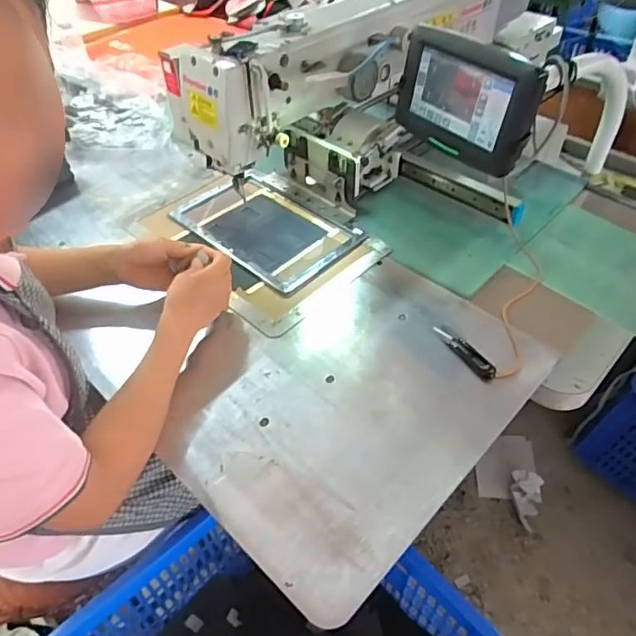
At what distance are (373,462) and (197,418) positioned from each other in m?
0.213

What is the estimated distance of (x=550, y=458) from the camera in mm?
1520

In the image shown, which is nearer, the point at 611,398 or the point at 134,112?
the point at 134,112

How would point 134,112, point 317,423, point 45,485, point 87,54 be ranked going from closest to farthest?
point 45,485 → point 317,423 → point 134,112 → point 87,54

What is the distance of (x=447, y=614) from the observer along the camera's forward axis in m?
0.709

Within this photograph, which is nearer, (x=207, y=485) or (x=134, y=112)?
(x=207, y=485)

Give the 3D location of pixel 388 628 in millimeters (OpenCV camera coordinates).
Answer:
(118, 516, 863)

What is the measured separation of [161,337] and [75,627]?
0.403 m

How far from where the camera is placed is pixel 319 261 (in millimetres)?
816

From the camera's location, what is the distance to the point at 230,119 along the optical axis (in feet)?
2.457

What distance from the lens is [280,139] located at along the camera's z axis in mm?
797

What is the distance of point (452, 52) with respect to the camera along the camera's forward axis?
698mm

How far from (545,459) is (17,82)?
1571mm

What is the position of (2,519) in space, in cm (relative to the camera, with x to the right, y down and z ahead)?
(-26.4, 16.8, 43.3)

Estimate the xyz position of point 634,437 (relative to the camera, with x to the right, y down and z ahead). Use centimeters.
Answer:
(81.1, 30.7, 132.7)

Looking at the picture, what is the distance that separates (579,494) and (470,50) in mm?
1268

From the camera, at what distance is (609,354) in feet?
2.700

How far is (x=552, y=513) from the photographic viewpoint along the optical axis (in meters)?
1.420

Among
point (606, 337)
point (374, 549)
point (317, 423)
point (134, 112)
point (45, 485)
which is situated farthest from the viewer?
point (134, 112)

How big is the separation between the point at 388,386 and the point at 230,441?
0.207 metres

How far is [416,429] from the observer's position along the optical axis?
1.995ft

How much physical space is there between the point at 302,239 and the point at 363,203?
0.172m

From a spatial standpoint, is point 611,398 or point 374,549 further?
point 611,398
